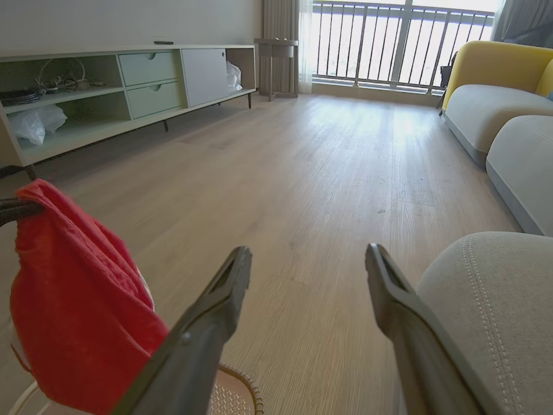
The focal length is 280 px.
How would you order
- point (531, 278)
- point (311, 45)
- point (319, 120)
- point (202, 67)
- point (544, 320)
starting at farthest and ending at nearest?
1. point (311, 45)
2. point (319, 120)
3. point (202, 67)
4. point (531, 278)
5. point (544, 320)

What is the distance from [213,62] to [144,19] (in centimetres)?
43.9

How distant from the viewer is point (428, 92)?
2.861 metres

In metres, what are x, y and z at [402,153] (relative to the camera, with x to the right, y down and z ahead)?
(0.757, -0.325, 1.630)

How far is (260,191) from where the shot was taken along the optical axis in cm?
121.0

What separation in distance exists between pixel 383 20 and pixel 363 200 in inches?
104.49

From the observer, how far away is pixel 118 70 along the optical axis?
1.297 m

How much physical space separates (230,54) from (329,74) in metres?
1.484

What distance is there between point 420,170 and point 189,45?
1.437 m

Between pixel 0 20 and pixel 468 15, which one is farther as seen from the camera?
pixel 468 15

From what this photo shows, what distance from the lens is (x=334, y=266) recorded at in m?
0.817

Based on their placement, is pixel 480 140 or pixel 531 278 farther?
pixel 480 140

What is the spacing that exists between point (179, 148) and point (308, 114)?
120.9 centimetres

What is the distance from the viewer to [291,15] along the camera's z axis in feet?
9.388

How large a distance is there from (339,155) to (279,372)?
1.247 meters

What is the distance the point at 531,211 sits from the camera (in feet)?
2.742

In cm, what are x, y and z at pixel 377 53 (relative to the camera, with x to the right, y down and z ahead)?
(110.3, -167.6, 297.9)

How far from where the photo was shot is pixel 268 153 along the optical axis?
1.588 meters

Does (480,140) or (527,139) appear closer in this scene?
(527,139)

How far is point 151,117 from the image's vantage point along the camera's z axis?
1.523 meters

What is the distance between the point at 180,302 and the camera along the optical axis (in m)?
0.711

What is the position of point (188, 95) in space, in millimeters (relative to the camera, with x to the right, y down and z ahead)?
(-508, -652, 1704)

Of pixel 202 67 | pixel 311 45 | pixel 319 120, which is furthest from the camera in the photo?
pixel 311 45
